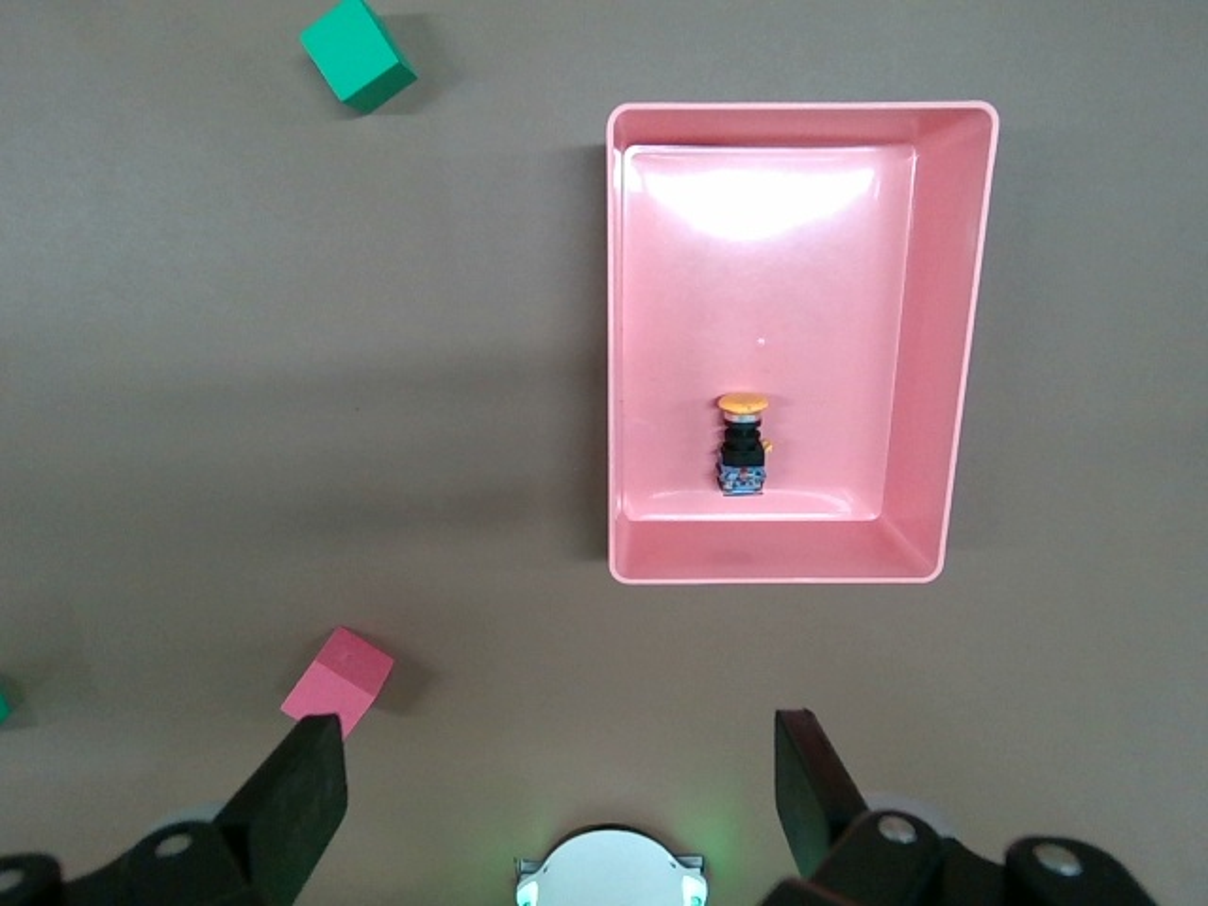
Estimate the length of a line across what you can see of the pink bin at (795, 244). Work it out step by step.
Actual size ≈ 25.8 cm
Opposite edges: (611, 343), (969, 341)
Apparent size = √((969 − 611)² + (343 − 341)²) = 358 px
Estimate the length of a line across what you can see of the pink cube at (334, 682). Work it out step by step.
Actual size ≈ 5.8 cm
Opposite edges: (310, 666), (368, 705)
Apparent size = √((368 − 310)² + (705 − 666)²) = 70 px
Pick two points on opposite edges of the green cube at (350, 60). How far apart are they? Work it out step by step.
Actual size ≈ 5.1 cm
Opposite edges: (326, 77), (388, 34)
Apparent size = √((388 − 326)² + (77 − 34)²) = 75 px
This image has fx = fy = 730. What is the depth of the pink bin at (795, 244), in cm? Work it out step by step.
Distance = focal length × actual size / apparent size = 730 × 25.8 / 358 = 52.6 cm
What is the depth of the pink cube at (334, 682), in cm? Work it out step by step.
Distance = focal length × actual size / apparent size = 730 × 5.8 / 70 = 60.5 cm
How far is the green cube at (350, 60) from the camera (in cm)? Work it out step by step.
Distance = focal length × actual size / apparent size = 730 × 5.1 / 75 = 49.6 cm
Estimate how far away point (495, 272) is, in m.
0.569
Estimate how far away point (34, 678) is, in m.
0.675
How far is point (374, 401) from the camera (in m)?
0.598
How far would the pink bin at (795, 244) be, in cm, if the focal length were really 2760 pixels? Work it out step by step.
Distance = focal length × actual size / apparent size = 2760 × 25.8 / 358 = 198.9 cm
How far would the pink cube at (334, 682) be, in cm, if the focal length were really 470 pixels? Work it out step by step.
Distance = focal length × actual size / apparent size = 470 × 5.8 / 70 = 38.9 cm
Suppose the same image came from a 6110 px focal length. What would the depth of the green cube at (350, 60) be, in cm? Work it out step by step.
Distance = focal length × actual size / apparent size = 6110 × 5.1 / 75 = 415.5 cm
